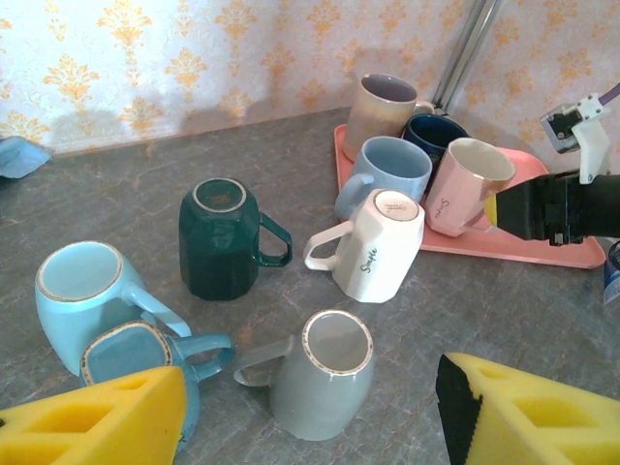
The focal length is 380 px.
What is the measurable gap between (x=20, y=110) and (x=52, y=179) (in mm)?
87

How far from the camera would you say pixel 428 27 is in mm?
703

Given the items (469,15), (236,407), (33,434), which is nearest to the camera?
(33,434)

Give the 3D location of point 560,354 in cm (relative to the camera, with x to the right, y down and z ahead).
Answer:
(28.4, 13.4, 42.0)

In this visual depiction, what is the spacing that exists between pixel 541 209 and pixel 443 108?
554mm

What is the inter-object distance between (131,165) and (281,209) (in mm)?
216

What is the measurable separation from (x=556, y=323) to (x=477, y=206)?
6.58 inches

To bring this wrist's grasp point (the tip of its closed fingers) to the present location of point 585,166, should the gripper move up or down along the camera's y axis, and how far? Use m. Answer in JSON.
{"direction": "up", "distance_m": 0.095}

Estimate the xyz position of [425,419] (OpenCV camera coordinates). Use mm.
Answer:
(111, 171, 347)

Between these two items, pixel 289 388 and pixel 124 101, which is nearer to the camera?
pixel 289 388

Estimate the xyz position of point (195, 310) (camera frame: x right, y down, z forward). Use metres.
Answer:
(-0.111, 0.078, 0.385)

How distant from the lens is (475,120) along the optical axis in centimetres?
81.5

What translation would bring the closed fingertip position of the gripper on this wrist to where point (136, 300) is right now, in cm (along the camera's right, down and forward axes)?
(-13.0, 1.7, 19.5)

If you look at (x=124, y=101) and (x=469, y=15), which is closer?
(x=124, y=101)

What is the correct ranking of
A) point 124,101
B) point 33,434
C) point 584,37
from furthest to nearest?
point 584,37, point 124,101, point 33,434

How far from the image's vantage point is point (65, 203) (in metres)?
0.453

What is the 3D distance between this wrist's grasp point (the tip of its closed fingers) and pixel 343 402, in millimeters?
194

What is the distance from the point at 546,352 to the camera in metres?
0.419

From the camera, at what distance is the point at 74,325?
0.883 feet

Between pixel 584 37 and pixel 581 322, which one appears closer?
pixel 581 322

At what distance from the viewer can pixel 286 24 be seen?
55.9 centimetres

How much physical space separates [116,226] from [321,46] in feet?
1.379

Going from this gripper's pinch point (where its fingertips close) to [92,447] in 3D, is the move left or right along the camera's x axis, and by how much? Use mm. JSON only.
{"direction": "left", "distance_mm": 34}

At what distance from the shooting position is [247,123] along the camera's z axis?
0.638 metres

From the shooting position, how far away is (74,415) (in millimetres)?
72

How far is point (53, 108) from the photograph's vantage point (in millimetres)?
474

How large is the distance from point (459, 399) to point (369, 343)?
201mm
